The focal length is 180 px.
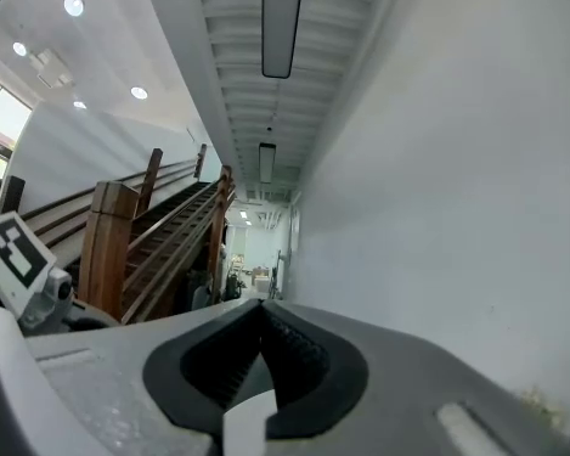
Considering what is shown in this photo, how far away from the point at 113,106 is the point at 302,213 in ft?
11.286

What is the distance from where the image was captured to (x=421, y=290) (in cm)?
53.8

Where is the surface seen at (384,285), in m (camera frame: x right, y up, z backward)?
(0.433, -0.251, -0.747)

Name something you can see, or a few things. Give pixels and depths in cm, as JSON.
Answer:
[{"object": "wooden staircase", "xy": [140, 243], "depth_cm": 124.4}]

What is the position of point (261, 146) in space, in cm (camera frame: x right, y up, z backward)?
(-25.8, 95.1, -198.6)

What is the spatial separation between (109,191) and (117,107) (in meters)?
2.580

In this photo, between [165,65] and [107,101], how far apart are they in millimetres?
1180

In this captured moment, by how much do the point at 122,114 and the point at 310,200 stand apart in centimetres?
328.8

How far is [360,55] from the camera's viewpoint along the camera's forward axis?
909 mm

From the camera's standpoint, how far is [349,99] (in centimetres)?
116.8

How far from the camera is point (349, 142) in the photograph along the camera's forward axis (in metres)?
1.219

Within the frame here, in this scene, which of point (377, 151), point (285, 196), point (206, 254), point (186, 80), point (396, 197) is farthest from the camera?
point (285, 196)

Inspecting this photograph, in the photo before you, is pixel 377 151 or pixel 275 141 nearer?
pixel 377 151

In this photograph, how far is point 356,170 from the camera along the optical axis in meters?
1.104

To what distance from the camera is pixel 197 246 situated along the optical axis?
2.325 m

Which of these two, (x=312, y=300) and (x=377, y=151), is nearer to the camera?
(x=377, y=151)

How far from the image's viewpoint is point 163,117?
7.981ft

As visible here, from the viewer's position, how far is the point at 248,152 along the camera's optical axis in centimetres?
270.9
